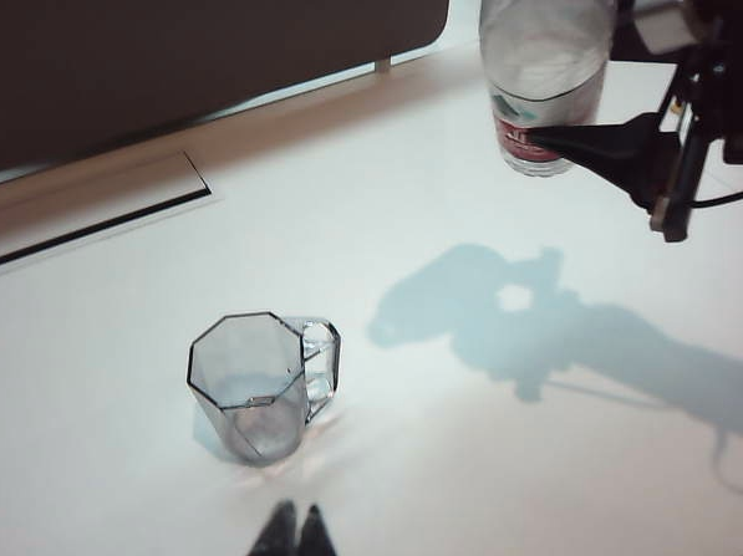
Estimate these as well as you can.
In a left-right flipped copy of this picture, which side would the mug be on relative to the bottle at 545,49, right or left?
right

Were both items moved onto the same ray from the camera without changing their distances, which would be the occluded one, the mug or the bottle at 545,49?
the mug

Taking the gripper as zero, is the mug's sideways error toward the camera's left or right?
left

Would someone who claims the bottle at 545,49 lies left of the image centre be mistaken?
yes

